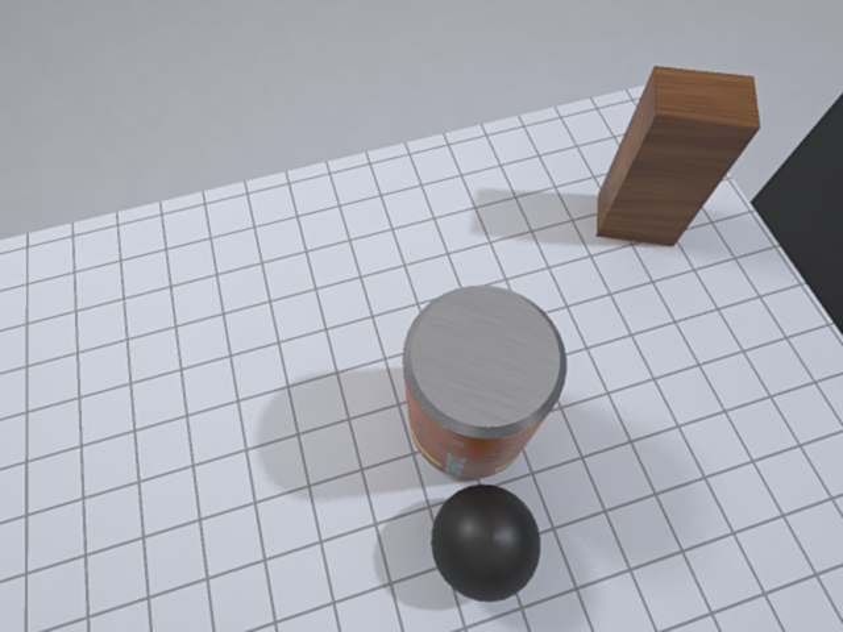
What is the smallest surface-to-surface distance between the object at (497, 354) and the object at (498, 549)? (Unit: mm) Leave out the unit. 7
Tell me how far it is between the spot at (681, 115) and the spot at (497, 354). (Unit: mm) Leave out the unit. 171
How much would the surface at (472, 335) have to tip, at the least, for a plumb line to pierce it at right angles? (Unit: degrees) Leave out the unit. 0
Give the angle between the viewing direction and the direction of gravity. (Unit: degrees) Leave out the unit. 26
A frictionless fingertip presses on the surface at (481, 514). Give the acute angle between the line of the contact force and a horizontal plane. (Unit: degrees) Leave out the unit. 66
